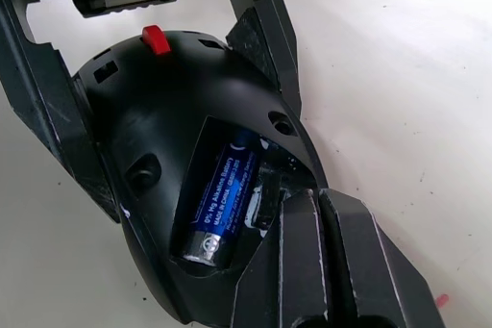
the battery real-world length: 3.5 cm
gripper opening for the battery: 1.3 cm
camera range to the battery: 10.3 cm
